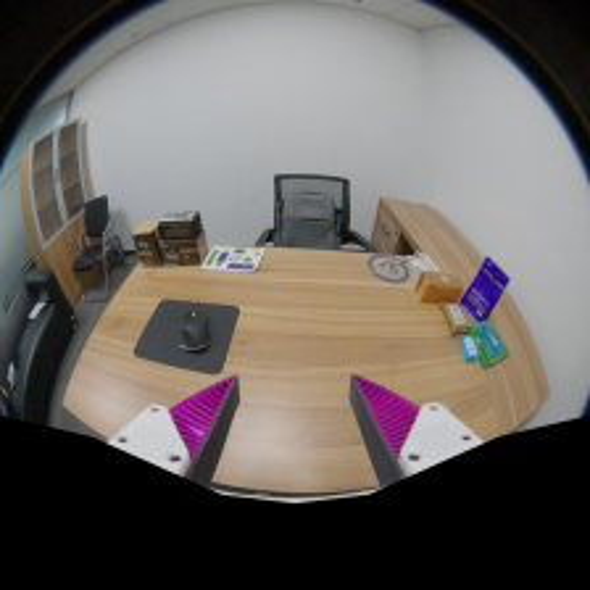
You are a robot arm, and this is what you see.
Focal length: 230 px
(1) Is it the surface at column 330, row 383 or the surface at column 219, row 472 that's closer to the camera?
Solution: The surface at column 219, row 472.
(2) i need the depth for the surface at column 404, row 117
Solution: About 121.9 cm.
(3) Which sits further from the lens, the surface at column 325, row 209 or the surface at column 161, row 293?
Solution: The surface at column 325, row 209.
(4) Along the viewing direction, how far away is the surface at column 225, row 354?
Solution: About 49.4 cm.
(5) Estimate the distance between the camera and the surface at column 338, row 243.
Solution: About 117.0 cm.
